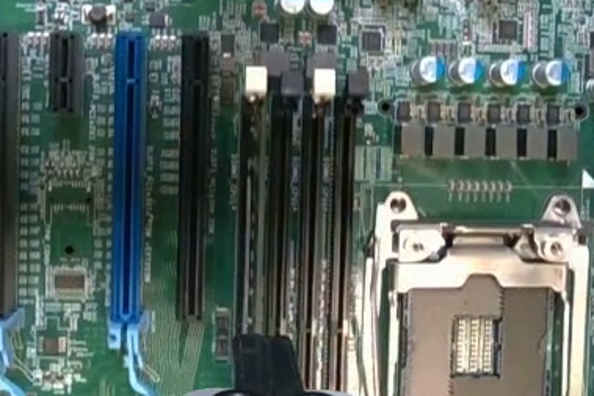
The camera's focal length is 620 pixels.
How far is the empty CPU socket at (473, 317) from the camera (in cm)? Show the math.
True size ≈ 7.1 cm
Edge pixels: (382, 314), (586, 321)
Size in the image = sqrt((586 - 382)^2 + (321 - 314)^2) = 204 px
Distance = focal length * true size / size in the image = 620 * 7.1 / 204 = 21.6 cm
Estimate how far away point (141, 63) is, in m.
0.190
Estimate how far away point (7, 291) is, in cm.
19.2
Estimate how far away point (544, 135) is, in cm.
19.9
